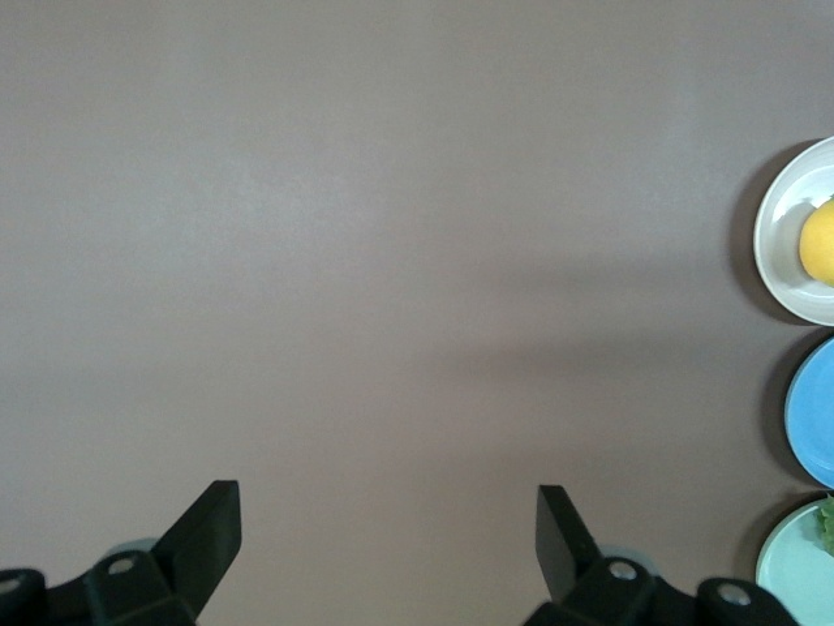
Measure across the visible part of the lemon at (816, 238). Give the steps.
True size ≈ 6.9 cm
Opposite edges: (816, 210), (816, 279)
Apparent size = 279 - 210 = 69 px
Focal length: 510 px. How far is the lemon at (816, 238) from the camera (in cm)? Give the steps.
Distance from the camera = focal length * true size / apparent size = 510 * 6.9 / 69 = 51.0 cm
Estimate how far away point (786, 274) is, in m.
0.532
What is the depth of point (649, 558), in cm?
59.8
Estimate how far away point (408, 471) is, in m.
0.582
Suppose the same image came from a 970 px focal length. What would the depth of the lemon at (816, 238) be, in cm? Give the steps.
Distance from the camera = focal length * true size / apparent size = 970 * 6.9 / 69 = 97.0 cm
